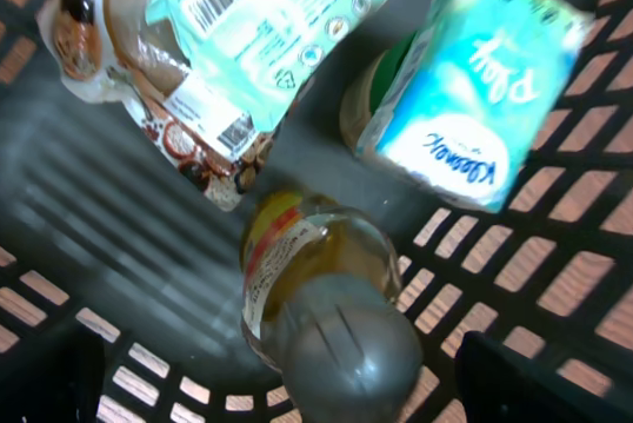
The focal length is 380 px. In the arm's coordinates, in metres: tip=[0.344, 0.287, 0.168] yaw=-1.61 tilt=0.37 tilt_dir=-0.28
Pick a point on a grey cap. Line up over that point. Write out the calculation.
Grey cap: pixel (351, 351)
Spot straight below the gripper: (271, 347)
Gap right in the picture ≈ 0.015 m
Gap up in the picture ≈ 0.008 m
Picture right, in the arm's axes = (cos(yaw), sin(yaw)) = (cos(-1.61), sin(-1.61)) = (-0.039, -0.999)
Picture up, in the arm's axes = (-sin(yaw), cos(yaw)) = (0.999, -0.039)
Move = gap right × picture right + gap up × picture up = 0.015 × (-0.039, -0.999) + 0.008 × (0.999, -0.039) = (0.007, -0.015) m
Target = tip + move = (0.344, 0.287) + (0.007, -0.015) = (0.351, 0.272) m
Length of the move = √(0.007² + (-0.015)²) = 0.017 m
Lined up to begin with (within 0.02 m)? 0.017 < 0.02, so yes
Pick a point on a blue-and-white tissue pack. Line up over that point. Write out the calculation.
Blue-and-white tissue pack: pixel (475, 94)
Spot straight below the gripper: (271, 347)
Gap right in the picture ≈ 0.070 m
Gap up in the picture ≈ 0.070 m
Picture right, in the arm's axes = (cos(yaw), sin(yaw)) = (cos(-1.61), sin(-1.61)) = (-0.039, -0.999)
Picture up, in the arm's axes = (-sin(yaw), cos(yaw)) = (0.999, -0.039)
Move = gap right × picture right + gap up × picture up = 0.070 × (-0.039, -0.999) + 0.070 × (0.999, -0.039) = (0.067, -0.073) m
Target = tip + move = (0.344, 0.287) + (0.067, -0.073) = (0.411, 0.214) m
Length of the move = √(0.067² + (-0.073)²) = 0.099 m
Lined up to begin with (within 0.02 m)? 0.099 ≥ 0.02, so no
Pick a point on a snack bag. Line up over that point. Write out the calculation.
Snack bag: pixel (197, 99)
Spot straight below the gripper: (271, 347)
Gap right in the picture ≈ -0.029 m
Gap up in the picture ≈ 0.079 m
Picture right, in the arm's axes = (cos(yaw), sin(yaw)) = (cos(-1.61), sin(-1.61)) = (-0.039, -0.999)
Picture up, in the arm's axes = (-sin(yaw), cos(yaw)) = (0.999, -0.039)
Move = gap right × picture right + gap up × picture up = -0.029 × (-0.039, -0.999) + 0.079 × (0.999, -0.039) = (0.080, 0.026) m
Target = tip + move = (0.344, 0.287) + (0.080, 0.026) = (0.424, 0.313) m
Length of the move = √(0.080² + 0.026²) = 0.084 m
Lined up to begin with (within 0.02 m)? 0.084 ≥ 0.02, so no
